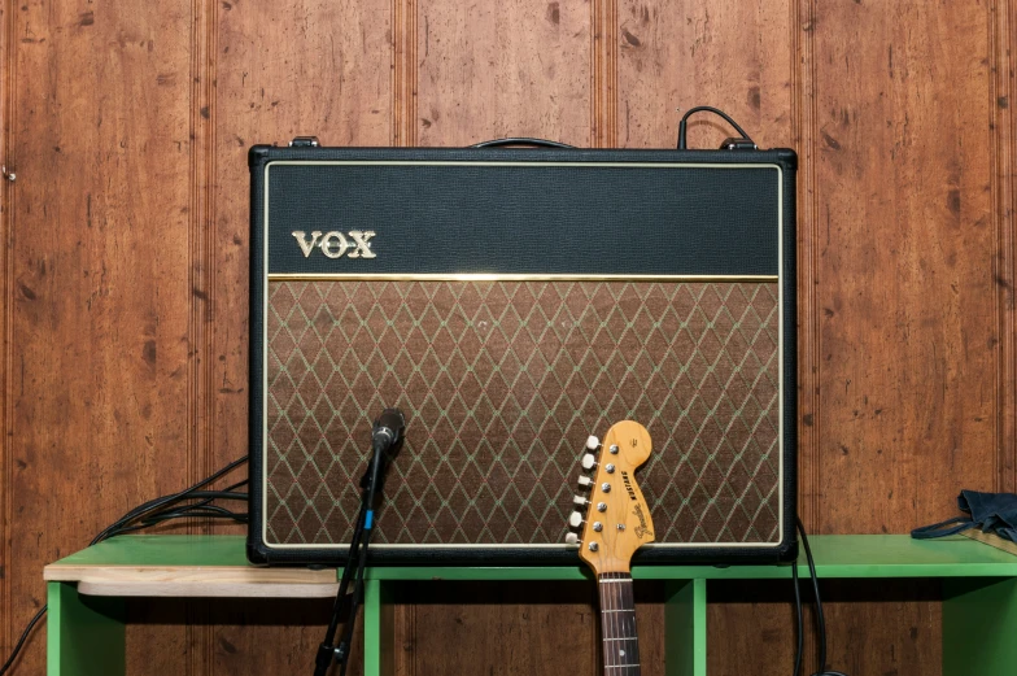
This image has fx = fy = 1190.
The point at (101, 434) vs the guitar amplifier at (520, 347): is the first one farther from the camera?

Yes

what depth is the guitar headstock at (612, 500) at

148 centimetres

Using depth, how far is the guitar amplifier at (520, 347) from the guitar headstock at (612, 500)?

22 centimetres

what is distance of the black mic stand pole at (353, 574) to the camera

149 centimetres

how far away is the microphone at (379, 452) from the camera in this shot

139 centimetres

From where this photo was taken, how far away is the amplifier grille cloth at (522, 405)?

149 centimetres

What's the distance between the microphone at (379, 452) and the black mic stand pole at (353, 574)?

19 centimetres

